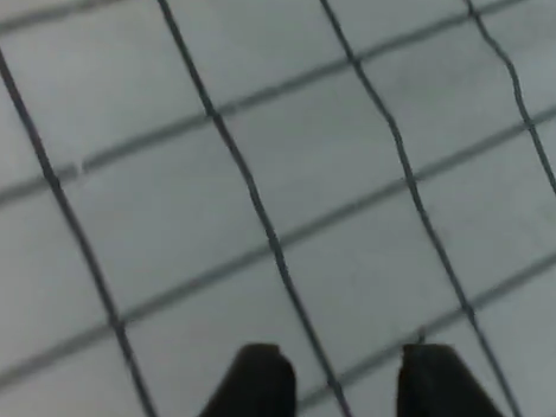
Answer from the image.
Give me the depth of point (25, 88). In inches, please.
roughly 11.1 inches
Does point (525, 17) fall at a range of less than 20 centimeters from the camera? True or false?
false
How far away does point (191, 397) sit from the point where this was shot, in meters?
roughly 0.281 meters
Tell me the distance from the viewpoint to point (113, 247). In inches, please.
roughly 11.1 inches
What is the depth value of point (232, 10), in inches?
roughly 12.2 inches
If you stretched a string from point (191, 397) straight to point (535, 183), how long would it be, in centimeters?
roughly 13.0 centimeters
